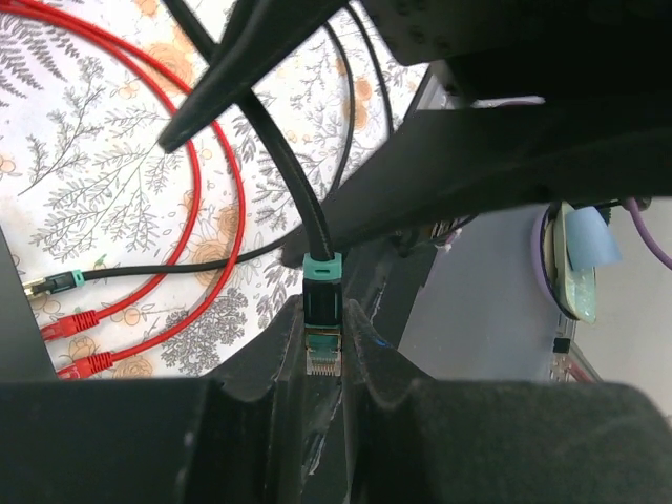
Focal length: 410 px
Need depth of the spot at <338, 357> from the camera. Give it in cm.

The spot at <338, 357> sits about 12.9 centimeters away.

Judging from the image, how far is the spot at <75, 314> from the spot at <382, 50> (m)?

Estimated: 0.476 meters.

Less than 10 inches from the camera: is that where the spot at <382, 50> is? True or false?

false

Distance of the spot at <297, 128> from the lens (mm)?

Around 432 millimeters.

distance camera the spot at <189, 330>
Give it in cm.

The spot at <189, 330> sits about 33.3 centimeters away.

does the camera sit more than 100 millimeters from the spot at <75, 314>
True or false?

true

